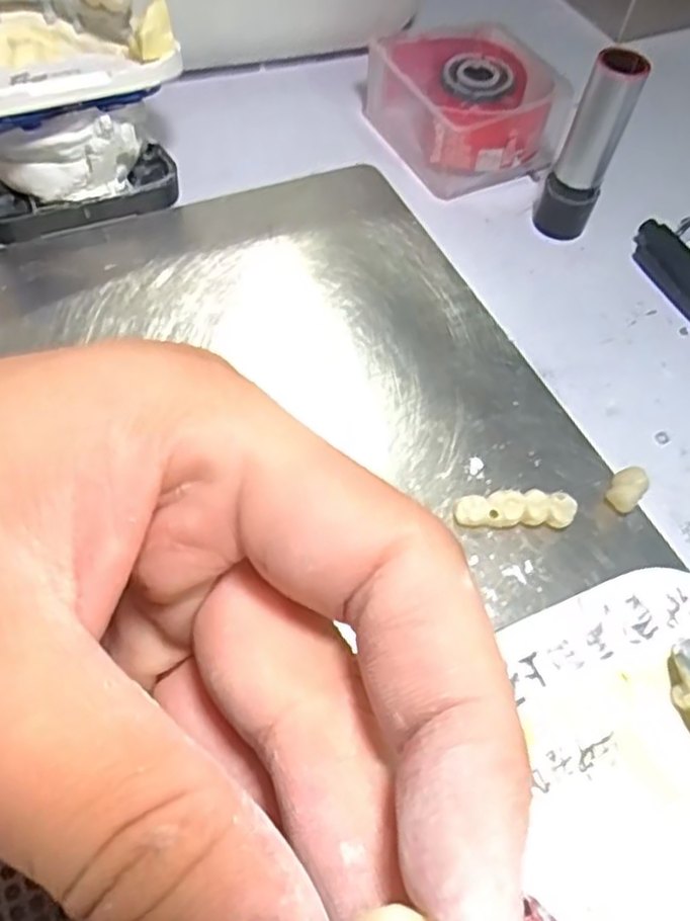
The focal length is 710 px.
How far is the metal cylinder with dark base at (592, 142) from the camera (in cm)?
23.3
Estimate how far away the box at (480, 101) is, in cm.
26.7
